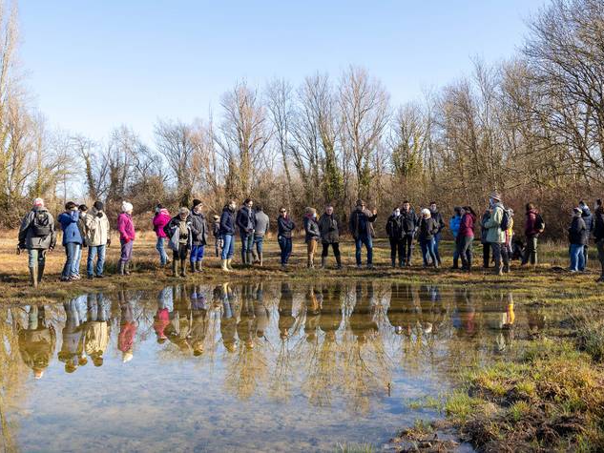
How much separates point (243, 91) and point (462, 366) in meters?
33.7

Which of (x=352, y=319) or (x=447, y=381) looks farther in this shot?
(x=352, y=319)

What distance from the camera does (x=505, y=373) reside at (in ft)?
16.4

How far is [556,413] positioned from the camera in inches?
156

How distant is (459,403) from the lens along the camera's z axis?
14.0 feet

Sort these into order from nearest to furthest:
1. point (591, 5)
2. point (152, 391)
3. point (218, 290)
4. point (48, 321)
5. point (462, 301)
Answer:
point (152, 391)
point (48, 321)
point (462, 301)
point (218, 290)
point (591, 5)

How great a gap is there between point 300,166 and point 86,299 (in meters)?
28.4

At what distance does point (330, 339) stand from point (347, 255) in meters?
11.5

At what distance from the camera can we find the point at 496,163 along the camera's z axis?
1041 inches

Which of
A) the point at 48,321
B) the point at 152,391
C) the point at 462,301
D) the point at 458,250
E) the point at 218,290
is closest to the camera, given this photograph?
the point at 152,391

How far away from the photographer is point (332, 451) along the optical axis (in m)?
3.56

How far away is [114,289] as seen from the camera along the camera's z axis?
36.7ft

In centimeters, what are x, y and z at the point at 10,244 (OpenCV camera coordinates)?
(-1294, 81, 2385)

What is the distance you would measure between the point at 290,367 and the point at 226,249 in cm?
858

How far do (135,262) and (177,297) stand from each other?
4250mm

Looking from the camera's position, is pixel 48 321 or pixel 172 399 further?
pixel 48 321

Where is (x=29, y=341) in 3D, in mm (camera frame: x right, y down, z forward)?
(-3419, 1449, 6729)

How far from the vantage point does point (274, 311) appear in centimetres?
874

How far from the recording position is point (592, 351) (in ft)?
18.4

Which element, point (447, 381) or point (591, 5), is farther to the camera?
point (591, 5)

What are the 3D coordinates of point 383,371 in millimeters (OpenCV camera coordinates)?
(829, 1482, 5302)

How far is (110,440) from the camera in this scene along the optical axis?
3.84m

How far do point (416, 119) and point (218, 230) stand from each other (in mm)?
26360
